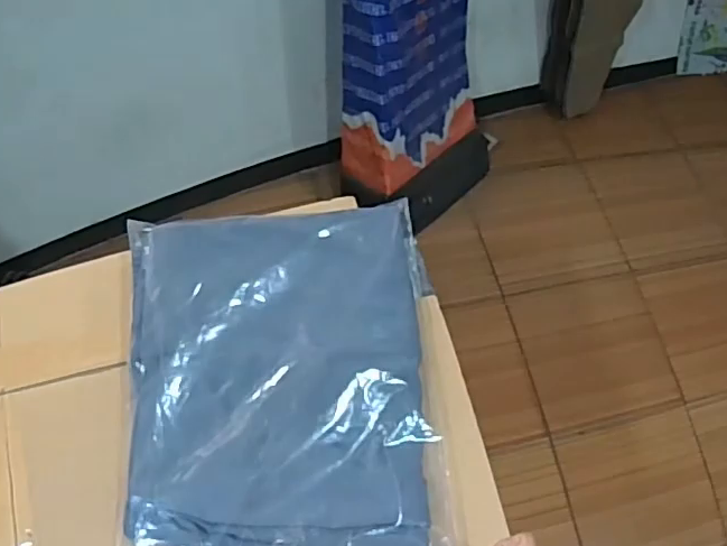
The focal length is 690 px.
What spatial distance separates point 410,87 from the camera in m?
1.60

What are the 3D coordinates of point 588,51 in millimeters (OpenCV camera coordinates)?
(651, -647, 1840)

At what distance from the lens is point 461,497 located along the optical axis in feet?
1.80

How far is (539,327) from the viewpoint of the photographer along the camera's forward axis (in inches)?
67.30

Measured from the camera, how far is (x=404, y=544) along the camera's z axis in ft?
1.68

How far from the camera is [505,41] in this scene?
1859 mm

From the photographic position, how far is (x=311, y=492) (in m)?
0.53

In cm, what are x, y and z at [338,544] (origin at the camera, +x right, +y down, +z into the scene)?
(-1.7, 21.1, 50.9)

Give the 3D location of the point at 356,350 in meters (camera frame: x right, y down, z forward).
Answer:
(-0.006, 0.066, 0.582)

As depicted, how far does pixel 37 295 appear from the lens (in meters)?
0.66

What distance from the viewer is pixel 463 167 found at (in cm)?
186.0

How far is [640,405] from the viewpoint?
1604 mm
